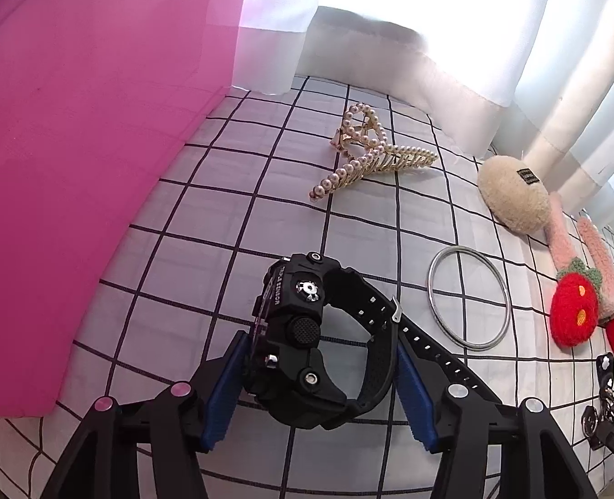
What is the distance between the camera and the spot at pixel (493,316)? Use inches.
5.9 inches

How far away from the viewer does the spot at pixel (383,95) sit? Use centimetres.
27.4 centimetres

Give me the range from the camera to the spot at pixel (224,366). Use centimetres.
8.6 centimetres

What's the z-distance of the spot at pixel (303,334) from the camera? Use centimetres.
8.3 centimetres

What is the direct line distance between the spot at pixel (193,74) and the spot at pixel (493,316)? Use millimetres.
254 millimetres

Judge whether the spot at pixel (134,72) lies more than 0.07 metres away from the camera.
yes

